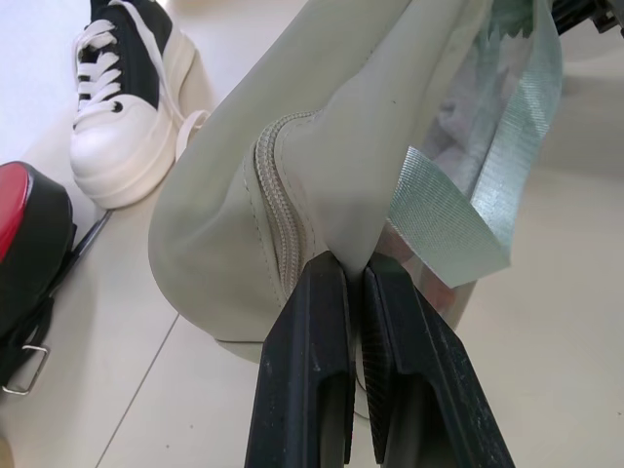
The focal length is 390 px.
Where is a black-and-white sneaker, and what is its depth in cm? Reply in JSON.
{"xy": [133, 54], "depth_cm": 35.6}
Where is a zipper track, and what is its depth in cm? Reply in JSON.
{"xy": [289, 236], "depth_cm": 10.4}
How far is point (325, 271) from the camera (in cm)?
7.7
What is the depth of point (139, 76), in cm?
35.5
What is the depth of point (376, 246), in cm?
9.3
